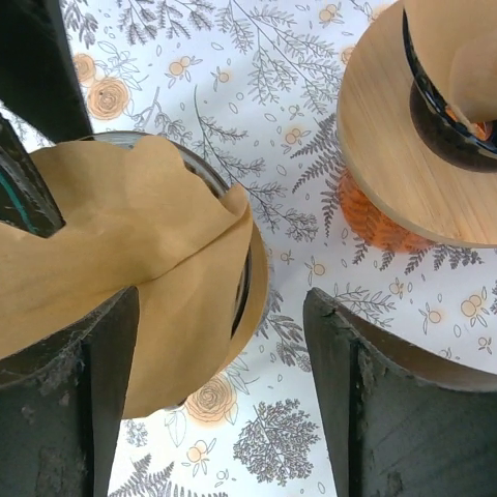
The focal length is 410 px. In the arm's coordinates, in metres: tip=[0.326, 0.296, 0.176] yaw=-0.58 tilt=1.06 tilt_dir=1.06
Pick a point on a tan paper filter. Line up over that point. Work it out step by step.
Tan paper filter: pixel (148, 227)
Where the gripper would land: (220, 297)
Error right in the image ~ -0.026 m
Error up in the image ~ 0.026 m
Image right, in the arm's axes = (cos(yaw), sin(yaw)) = (cos(-0.58), sin(-0.58)) = (0.836, -0.548)
Image up, in the arm's axes = (-sin(yaw), cos(yaw)) = (0.548, 0.836)
Move = error right * image right + error up * image up = -0.026 * (0.836, -0.548) + 0.026 * (0.548, 0.836) = (-0.007, 0.036) m
Goal = tip + move = (0.326, 0.296) + (-0.007, 0.036) = (0.319, 0.332) m
Length of the move = sqrt((-0.007)**2 + 0.036**2) = 0.037 m
Lined up before moving (within 0.02 m)? 0.037 >= 0.02, so no
